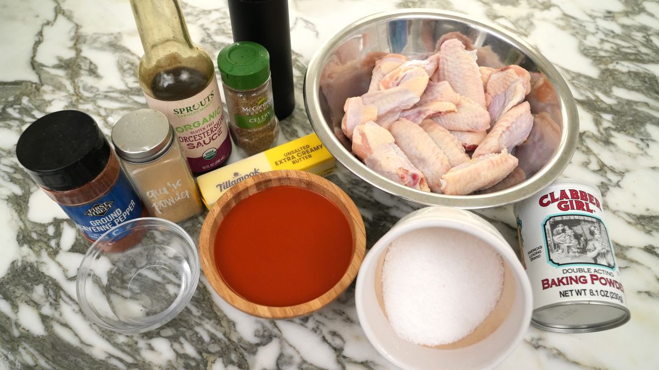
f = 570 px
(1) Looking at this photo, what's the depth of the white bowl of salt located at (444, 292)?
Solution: 0.383m
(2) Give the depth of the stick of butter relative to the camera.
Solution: 0.459m
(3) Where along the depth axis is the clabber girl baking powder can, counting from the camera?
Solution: 0.386m
